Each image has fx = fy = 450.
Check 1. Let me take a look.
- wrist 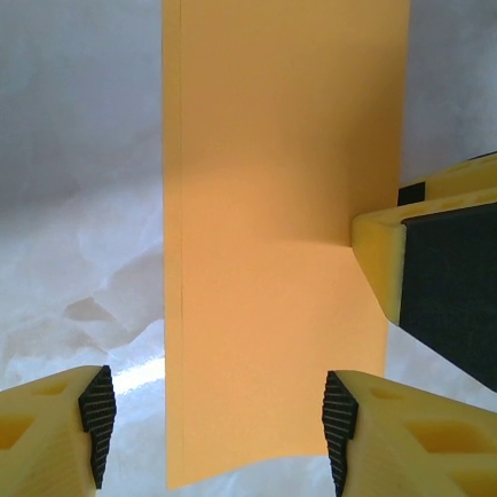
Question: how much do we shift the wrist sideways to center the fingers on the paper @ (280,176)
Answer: right 2.3 cm

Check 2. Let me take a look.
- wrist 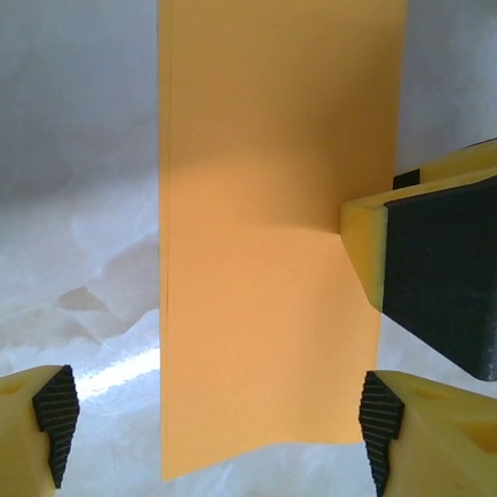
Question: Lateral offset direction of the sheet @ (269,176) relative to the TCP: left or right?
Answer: right

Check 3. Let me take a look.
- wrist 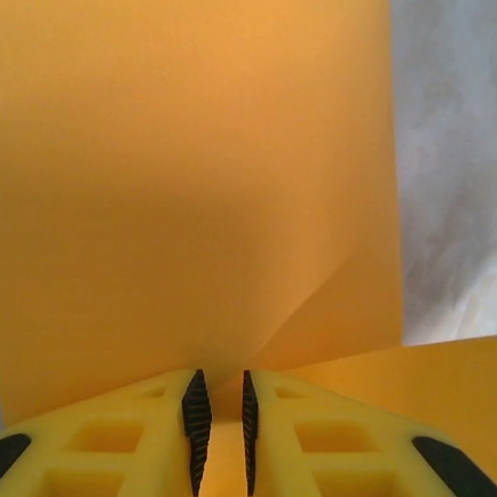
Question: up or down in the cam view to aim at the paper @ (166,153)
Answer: up

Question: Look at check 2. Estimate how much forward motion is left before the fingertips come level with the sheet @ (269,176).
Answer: 8.9 cm

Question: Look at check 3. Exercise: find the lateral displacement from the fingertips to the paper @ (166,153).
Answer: left 1.0 cm

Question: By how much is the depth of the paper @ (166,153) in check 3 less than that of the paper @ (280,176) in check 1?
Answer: 8.9 cm

